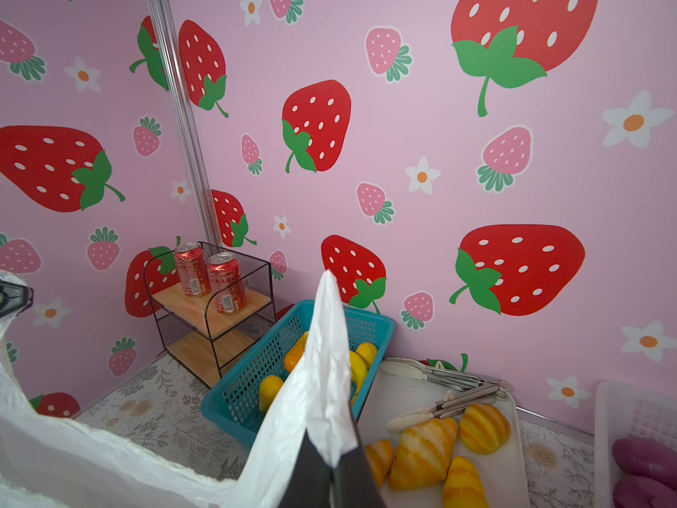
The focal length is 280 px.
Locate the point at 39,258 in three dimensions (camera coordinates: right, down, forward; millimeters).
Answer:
(-621, 8, 575)

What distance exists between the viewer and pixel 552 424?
21.21 inches

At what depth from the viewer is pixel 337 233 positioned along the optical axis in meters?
0.68

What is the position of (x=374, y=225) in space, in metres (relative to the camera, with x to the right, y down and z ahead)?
(0.078, -0.059, 0.620)

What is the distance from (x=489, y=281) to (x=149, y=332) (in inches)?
33.78

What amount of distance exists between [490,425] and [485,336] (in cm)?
14.9

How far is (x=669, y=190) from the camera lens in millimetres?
378

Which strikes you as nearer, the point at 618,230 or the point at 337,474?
the point at 337,474

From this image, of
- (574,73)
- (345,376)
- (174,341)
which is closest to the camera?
(345,376)

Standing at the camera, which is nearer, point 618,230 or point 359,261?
point 618,230

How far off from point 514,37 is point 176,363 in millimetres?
932

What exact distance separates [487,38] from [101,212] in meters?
0.84

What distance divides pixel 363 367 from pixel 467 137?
451 mm

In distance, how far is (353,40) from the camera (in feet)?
1.67

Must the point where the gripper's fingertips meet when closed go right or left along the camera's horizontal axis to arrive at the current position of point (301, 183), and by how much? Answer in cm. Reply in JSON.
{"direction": "left", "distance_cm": 8.7}

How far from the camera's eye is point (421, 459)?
45.0 cm

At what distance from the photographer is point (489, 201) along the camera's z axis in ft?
1.61

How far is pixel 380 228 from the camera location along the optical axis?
616 mm

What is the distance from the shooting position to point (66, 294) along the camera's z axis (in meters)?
0.62

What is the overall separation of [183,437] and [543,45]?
2.802 feet

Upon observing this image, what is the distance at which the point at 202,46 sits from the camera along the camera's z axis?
0.69m

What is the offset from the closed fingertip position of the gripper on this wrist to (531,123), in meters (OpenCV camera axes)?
(0.290, -0.230, 0.329)

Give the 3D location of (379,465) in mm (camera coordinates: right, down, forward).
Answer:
(64, 311, 458)

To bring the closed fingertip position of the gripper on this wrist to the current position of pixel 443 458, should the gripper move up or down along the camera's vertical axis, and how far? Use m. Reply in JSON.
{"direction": "down", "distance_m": 0.251}

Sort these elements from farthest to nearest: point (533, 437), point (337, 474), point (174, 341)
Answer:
point (174, 341)
point (533, 437)
point (337, 474)

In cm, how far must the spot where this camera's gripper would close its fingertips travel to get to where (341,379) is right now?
1.5
